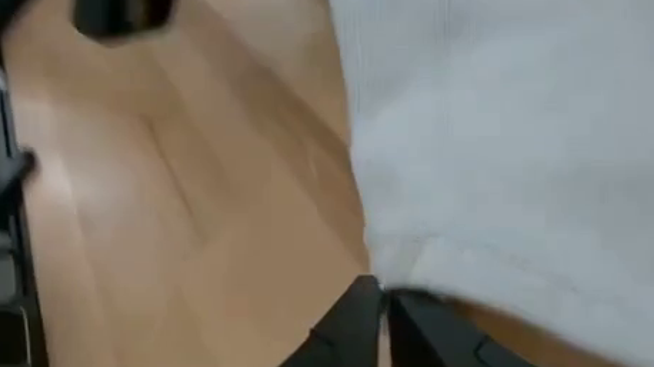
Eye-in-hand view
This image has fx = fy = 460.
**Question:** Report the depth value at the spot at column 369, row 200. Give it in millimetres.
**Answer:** Roughly 143 millimeters from the viewpoint.

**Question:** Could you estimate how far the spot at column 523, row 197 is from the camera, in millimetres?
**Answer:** Around 128 millimeters.

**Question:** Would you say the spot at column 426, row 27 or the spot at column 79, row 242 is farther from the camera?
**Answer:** The more distant is the spot at column 79, row 242.

